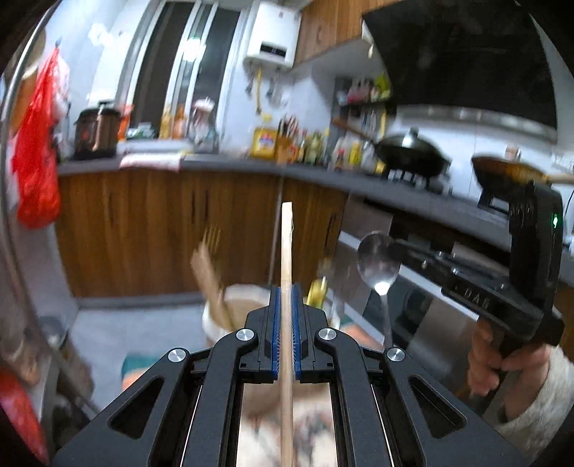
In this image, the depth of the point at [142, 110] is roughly 1127 millimeters.
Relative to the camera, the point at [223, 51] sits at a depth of 1232 millimeters.
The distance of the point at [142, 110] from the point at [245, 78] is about 772 millimeters.
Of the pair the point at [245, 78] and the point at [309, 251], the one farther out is the point at [245, 78].
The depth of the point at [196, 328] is 976 millimeters.
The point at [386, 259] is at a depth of 183 millimeters.
